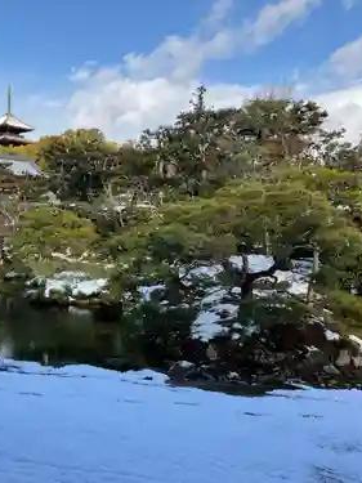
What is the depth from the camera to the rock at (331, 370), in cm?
717.6
